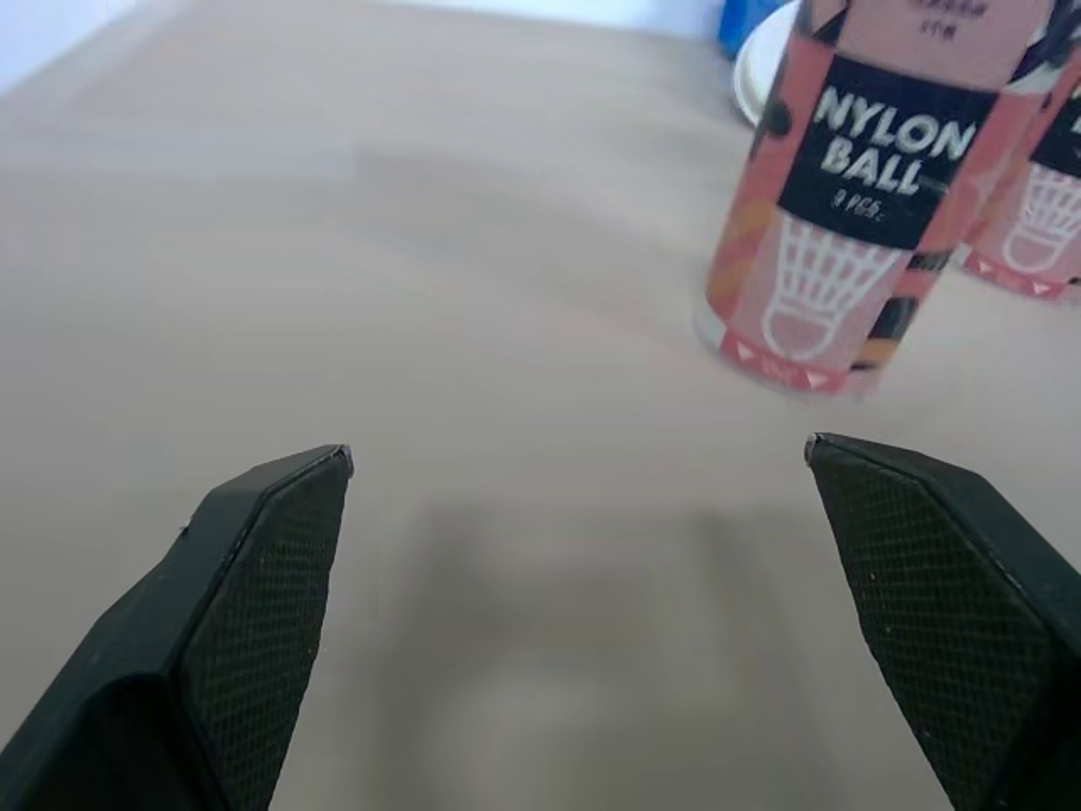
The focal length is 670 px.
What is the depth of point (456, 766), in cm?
10.1
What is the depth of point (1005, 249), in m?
0.279
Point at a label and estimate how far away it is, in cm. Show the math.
Pixel: (887, 142)
Opposite edges: (809, 123), (952, 177)
Size in pixels = sqrt((952 - 809)**2 + (177 - 123)**2) = 153 px
Actual size ~ 3.6 cm
Depth = focal length * actual size / size in pixels = 670 * 3.6 / 153 = 15.8 cm
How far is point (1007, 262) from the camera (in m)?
0.281
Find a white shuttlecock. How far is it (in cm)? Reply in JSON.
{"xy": [828, 271], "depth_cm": 17.9}
